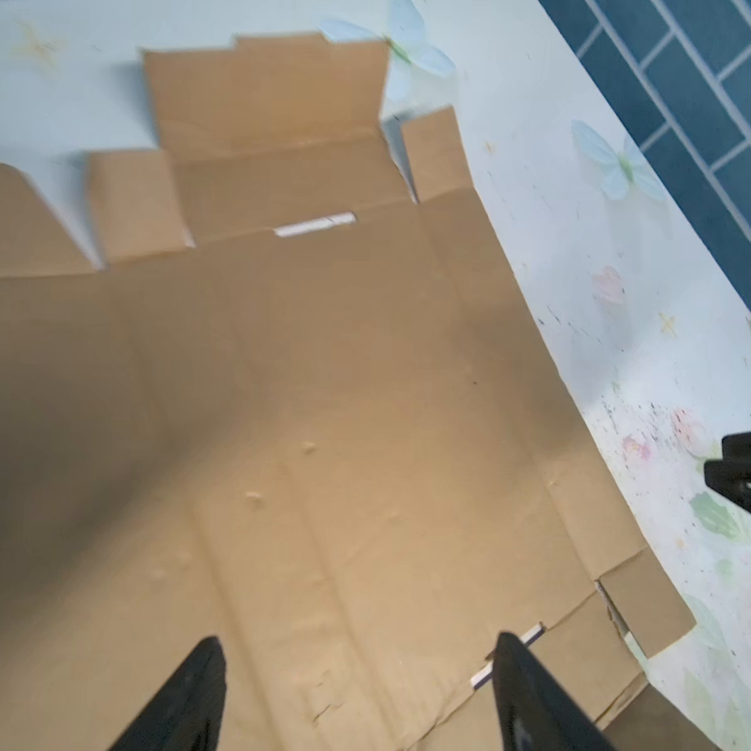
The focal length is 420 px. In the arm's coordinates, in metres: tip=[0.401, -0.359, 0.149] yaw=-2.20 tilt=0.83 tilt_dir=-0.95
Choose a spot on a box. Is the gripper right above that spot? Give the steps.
Box: at (260, 439)
Spot straight below the gripper: (264, 599)
Offset right in the picture ~ -0.007 m
Offset up in the picture ~ 0.076 m
Picture right, in the arm's axes = (cos(yaw), sin(yaw)) = (cos(-2.20), sin(-2.20)) = (-0.589, -0.808)
Picture up, in the arm's axes = (-sin(yaw), cos(yaw)) = (0.808, -0.589)
Move = offset right * picture right + offset up * picture up = -0.007 * (-0.589, -0.808) + 0.076 * (0.808, -0.589) = (0.066, -0.039) m
New position = tip + move = (0.401, -0.359) + (0.066, -0.039) = (0.467, -0.398) m
Length of the move = sqrt(0.066**2 + (-0.039)**2) = 0.077 m
Lined up (within 0.02 m)? 0.077 >= 0.02, so no
